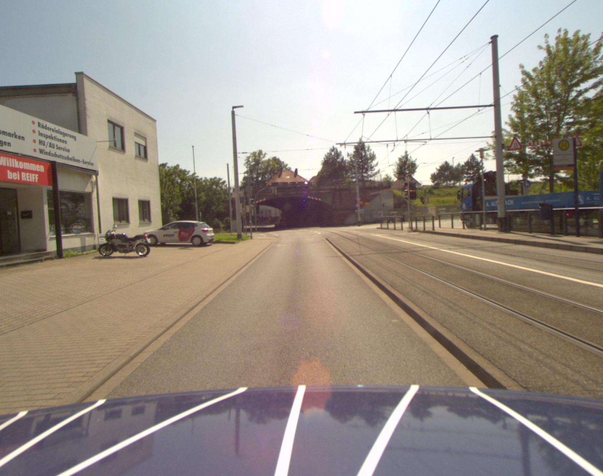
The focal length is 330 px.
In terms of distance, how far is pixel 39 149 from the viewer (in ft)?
41.2

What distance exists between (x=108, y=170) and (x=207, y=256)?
7775 millimetres

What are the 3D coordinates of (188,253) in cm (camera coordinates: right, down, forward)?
(-554, 71, 1648)

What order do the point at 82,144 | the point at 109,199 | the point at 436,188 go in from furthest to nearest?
the point at 436,188 > the point at 109,199 > the point at 82,144

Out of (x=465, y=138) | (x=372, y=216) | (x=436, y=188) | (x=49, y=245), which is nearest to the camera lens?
(x=49, y=245)

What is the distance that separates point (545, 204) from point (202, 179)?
4064cm

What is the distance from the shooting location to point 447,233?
1796cm

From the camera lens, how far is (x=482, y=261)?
906 centimetres

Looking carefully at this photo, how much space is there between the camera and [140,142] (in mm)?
21347

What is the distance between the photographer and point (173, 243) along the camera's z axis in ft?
62.2

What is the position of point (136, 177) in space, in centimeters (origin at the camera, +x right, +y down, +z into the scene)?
(-1026, -378, 2064)

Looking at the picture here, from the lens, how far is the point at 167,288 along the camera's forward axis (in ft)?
27.3

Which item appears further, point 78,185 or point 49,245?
point 78,185

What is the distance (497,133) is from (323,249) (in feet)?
33.8

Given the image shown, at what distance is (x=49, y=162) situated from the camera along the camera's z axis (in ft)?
43.0

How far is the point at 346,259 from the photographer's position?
12356 mm

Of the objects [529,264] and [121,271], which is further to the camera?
[121,271]

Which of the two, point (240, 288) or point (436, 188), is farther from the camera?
point (436, 188)

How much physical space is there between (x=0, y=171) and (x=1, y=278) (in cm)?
356

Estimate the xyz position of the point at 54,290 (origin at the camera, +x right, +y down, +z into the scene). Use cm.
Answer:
(-608, 128, 834)

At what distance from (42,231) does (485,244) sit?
17.5 metres

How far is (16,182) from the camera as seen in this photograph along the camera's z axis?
1147 centimetres

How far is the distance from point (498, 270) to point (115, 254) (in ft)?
46.3
